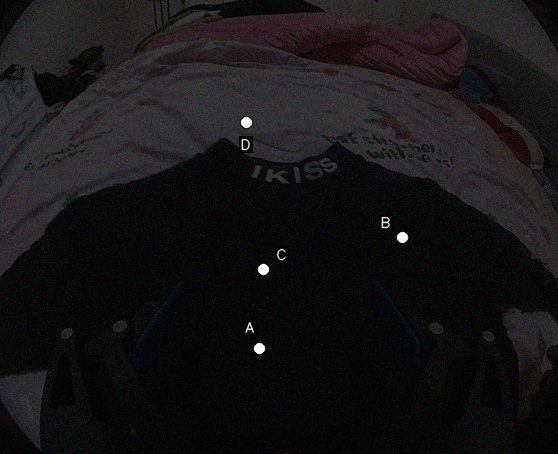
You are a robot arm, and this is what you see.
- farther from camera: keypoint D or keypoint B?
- Probably keypoint D.
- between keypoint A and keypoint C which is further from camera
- I think keypoint C.
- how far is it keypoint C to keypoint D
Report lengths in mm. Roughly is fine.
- It comes to 211 mm.
